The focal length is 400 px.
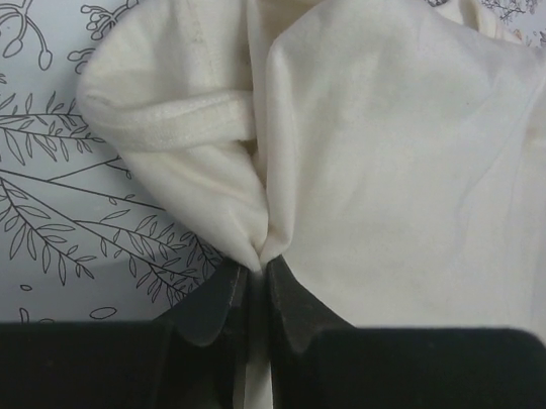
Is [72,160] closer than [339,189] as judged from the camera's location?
Yes

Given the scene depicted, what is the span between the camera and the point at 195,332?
0.070m

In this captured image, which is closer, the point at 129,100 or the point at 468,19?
the point at 129,100

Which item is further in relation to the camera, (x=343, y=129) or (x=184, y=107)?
(x=343, y=129)

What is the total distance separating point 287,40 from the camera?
0.402 feet

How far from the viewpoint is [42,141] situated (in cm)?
10.6

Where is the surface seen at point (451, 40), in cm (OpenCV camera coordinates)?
(7.1, -6.5, 16.0)

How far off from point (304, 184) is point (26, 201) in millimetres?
91

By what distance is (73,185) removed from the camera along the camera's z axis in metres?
0.113

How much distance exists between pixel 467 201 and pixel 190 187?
16.5cm

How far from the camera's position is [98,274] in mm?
120

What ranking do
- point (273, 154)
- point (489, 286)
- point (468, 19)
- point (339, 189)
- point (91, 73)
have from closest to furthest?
point (91, 73) → point (273, 154) → point (339, 189) → point (468, 19) → point (489, 286)

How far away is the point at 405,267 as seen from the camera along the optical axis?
19.7cm

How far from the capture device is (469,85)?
0.595ft

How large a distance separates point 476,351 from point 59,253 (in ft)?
0.370

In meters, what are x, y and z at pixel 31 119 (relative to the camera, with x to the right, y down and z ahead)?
(-0.065, -0.023, 0.104)

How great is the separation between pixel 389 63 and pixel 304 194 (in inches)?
2.22

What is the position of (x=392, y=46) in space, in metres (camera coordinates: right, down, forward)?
(0.042, -0.055, 0.139)

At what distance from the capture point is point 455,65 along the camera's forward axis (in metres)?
0.165

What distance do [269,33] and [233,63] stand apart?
1.5 cm

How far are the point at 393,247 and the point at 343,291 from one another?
0.033 meters

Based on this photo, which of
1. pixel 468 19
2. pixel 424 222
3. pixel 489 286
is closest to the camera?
pixel 424 222

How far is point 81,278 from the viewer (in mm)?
117
